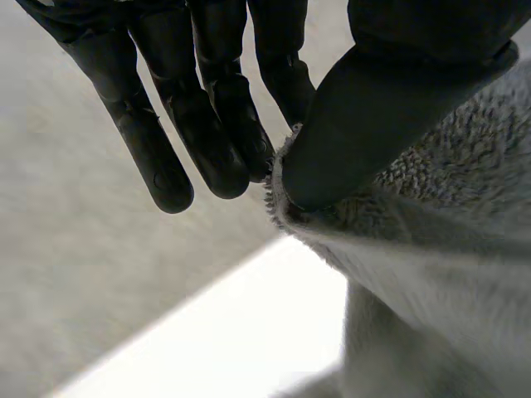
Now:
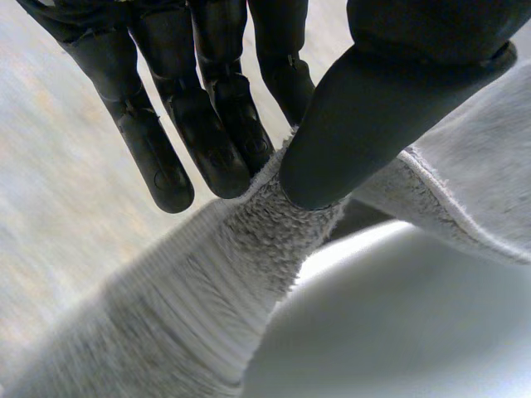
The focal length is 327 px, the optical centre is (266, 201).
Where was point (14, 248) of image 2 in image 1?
out of view
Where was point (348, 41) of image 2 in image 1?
hidden
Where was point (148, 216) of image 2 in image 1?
[104, 221]
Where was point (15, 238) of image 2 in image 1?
out of view
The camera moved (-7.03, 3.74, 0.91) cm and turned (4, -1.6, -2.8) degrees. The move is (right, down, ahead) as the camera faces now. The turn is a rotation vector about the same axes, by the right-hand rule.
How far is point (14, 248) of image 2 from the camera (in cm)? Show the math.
In image 1: out of view, so can't triangulate
Depth ≈ 52.7 cm
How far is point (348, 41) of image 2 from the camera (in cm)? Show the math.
In image 1: hidden, so can't triangulate
Depth ≈ 71.8 cm
